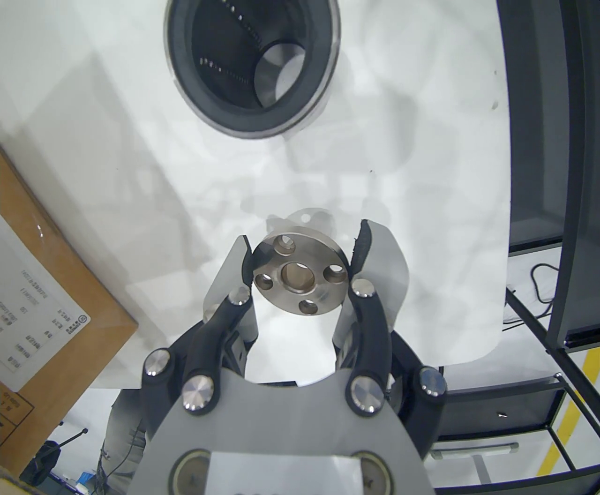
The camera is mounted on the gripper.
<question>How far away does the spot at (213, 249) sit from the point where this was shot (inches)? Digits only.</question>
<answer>6.9</answer>
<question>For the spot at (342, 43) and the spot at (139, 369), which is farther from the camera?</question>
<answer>spot at (139, 369)</answer>
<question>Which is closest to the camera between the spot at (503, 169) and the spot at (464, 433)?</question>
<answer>spot at (503, 169)</answer>
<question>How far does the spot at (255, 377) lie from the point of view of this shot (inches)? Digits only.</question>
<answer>9.8</answer>
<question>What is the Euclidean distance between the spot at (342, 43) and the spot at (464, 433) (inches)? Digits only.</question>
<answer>67.0</answer>
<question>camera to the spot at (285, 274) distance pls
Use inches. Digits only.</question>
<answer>4.9</answer>
